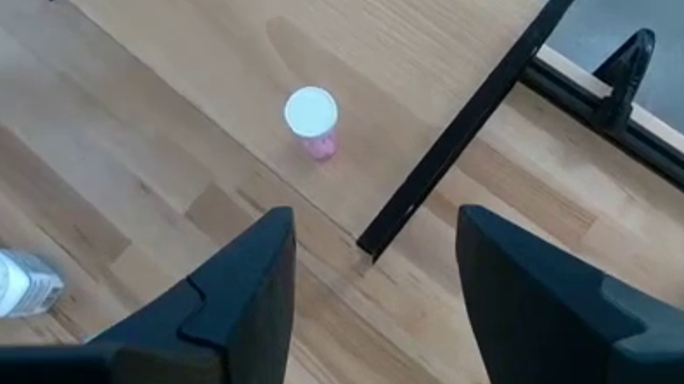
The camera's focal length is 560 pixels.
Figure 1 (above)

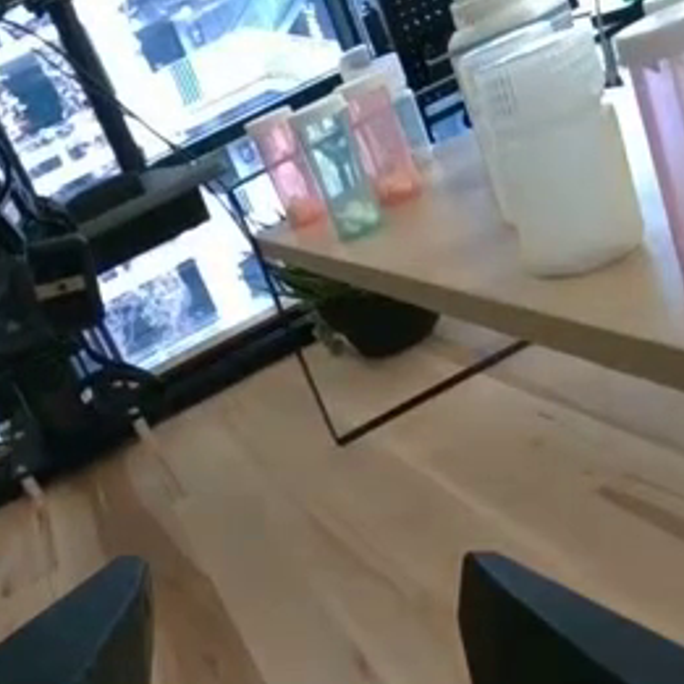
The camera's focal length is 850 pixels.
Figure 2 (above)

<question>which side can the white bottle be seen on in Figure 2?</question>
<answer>right</answer>
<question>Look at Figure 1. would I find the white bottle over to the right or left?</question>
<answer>left</answer>
